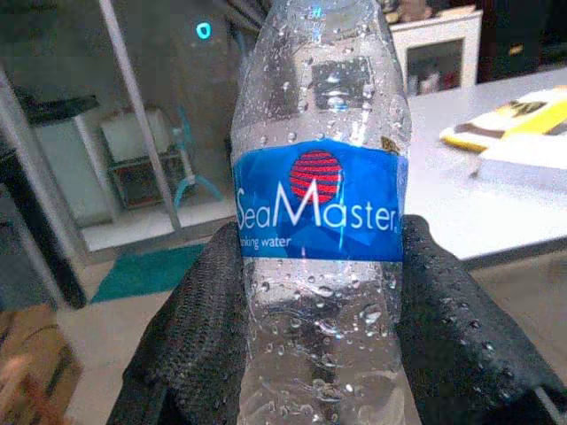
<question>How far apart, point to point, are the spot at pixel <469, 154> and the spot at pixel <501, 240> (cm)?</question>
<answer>about 23.4 cm</answer>
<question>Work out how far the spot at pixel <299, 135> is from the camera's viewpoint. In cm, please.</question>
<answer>about 8.0 cm</answer>
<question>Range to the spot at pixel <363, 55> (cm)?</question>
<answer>about 8.5 cm</answer>
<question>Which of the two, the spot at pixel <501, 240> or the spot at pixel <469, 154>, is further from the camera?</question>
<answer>the spot at pixel <469, 154></answer>
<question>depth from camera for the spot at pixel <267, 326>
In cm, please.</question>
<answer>about 8.3 cm</answer>
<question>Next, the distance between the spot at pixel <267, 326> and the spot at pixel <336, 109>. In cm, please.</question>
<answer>about 5.2 cm</answer>
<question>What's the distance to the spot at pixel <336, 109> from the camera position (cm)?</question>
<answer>about 8.1 cm</answer>
